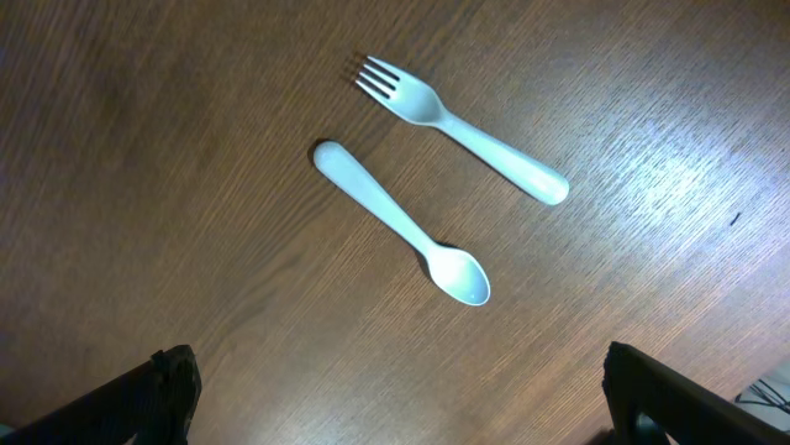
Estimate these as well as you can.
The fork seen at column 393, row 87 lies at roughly 25.0 centimeters from the camera.
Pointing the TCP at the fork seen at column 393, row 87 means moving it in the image up.
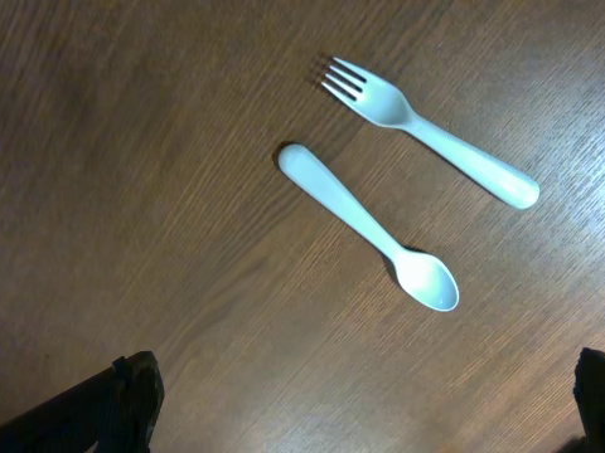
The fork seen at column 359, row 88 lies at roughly 25.0 centimeters from the camera.
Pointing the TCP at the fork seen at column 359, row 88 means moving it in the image up.
